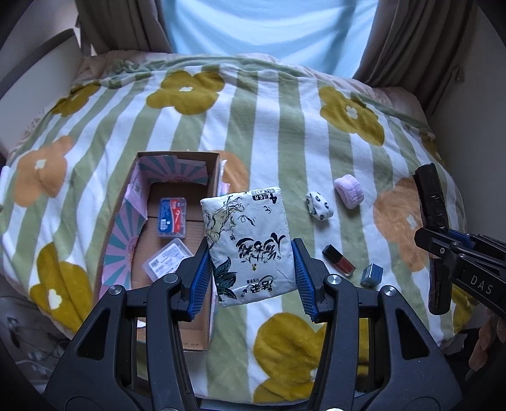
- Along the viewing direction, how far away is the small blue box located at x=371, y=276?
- 32.0 cm
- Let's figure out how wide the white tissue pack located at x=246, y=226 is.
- 4.5 cm
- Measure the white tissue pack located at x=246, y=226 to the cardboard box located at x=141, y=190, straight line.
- 33.2 cm
